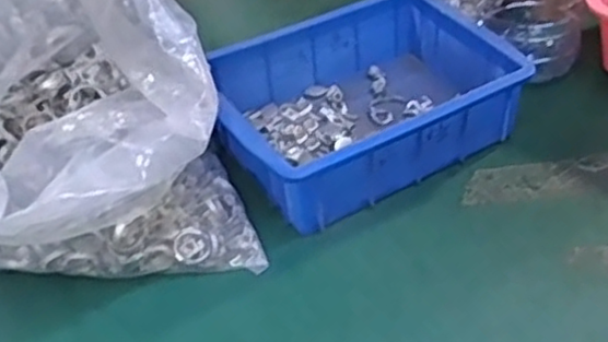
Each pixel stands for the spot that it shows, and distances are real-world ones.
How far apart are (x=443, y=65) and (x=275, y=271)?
27.9 centimetres

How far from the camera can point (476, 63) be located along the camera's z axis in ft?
2.125

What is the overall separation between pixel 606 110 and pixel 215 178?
357mm

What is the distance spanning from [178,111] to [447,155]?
0.238 m

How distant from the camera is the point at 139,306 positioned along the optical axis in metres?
0.519

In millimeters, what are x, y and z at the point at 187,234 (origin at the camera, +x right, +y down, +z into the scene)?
(-81, 46, 536)

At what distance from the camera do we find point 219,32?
788 millimetres

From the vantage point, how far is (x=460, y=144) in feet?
1.975

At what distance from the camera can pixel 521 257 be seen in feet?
1.725

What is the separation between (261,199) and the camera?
23.14 inches

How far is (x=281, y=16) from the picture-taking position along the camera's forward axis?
816 mm

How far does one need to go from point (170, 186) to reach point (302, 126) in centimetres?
15.6

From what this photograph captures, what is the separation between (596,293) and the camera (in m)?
0.493

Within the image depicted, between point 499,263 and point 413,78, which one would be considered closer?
point 499,263

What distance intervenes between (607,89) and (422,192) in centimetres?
23.3

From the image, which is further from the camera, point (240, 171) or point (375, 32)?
point (375, 32)

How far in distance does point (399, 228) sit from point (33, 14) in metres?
0.345

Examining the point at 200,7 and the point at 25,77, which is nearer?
the point at 25,77

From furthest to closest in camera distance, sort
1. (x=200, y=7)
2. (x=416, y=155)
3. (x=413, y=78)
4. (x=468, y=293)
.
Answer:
(x=200, y=7) → (x=413, y=78) → (x=416, y=155) → (x=468, y=293)

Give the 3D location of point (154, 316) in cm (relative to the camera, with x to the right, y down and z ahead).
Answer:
(-10.0, 10.0, 51.2)

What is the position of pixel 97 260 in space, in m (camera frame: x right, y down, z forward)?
(-0.138, 0.063, 0.522)

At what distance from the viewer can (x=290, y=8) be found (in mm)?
837

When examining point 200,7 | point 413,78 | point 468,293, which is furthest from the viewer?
point 200,7
